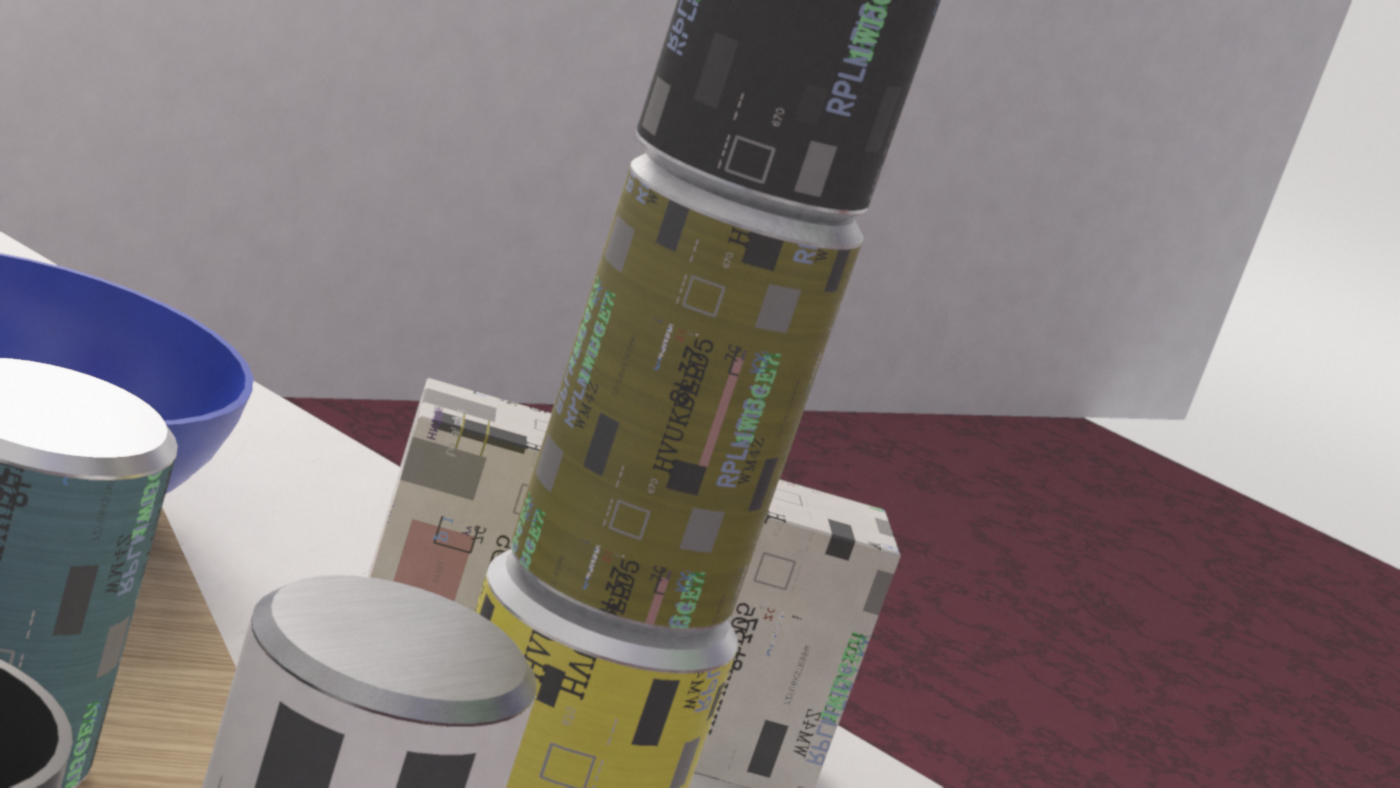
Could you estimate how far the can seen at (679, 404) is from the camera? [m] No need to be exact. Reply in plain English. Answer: The can seen at (679, 404) sits about 0.6 m away.
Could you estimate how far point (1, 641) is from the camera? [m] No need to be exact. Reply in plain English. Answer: Point (1, 641) sits about 0.6 m away.
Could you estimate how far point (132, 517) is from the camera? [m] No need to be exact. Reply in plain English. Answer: Point (132, 517) sits about 0.6 m away.
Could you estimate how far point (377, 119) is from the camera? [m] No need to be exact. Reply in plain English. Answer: Point (377, 119) sits about 3.7 m away.
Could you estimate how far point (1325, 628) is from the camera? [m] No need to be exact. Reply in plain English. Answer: Point (1325, 628) sits about 4.4 m away.
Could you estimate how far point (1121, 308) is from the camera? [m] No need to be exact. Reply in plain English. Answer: Point (1121, 308) sits about 5.3 m away.
